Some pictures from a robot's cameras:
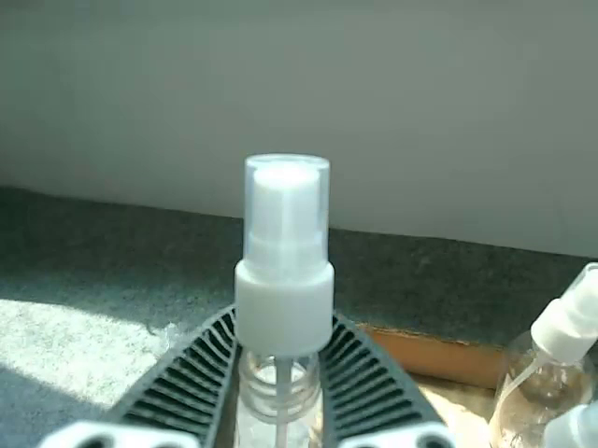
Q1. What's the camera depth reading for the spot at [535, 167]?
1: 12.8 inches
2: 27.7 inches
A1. 1

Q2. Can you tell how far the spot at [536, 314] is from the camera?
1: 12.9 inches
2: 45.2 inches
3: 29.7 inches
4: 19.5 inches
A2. 1

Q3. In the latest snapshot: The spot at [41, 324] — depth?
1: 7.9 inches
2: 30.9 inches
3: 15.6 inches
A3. 3

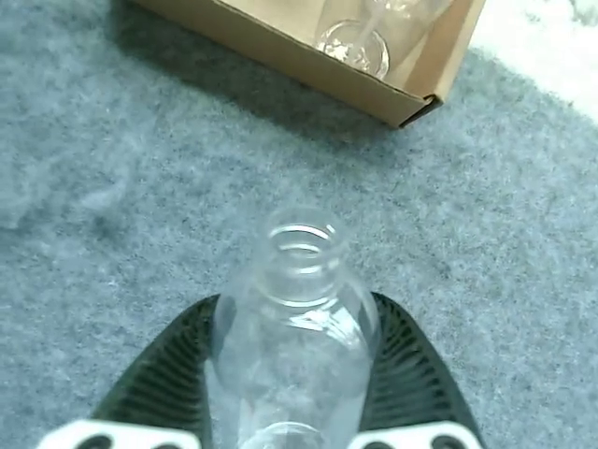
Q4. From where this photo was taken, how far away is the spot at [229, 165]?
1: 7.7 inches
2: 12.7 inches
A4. 1

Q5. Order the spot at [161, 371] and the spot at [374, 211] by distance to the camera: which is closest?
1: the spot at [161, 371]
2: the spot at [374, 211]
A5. 1

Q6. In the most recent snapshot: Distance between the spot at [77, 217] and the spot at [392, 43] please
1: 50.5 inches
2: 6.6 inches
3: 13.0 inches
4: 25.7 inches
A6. 2

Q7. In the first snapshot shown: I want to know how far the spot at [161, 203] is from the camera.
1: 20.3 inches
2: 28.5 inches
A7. 1

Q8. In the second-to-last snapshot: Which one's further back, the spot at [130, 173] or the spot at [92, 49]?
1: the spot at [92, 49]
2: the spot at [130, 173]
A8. 2

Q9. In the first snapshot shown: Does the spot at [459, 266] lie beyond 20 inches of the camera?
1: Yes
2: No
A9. 2

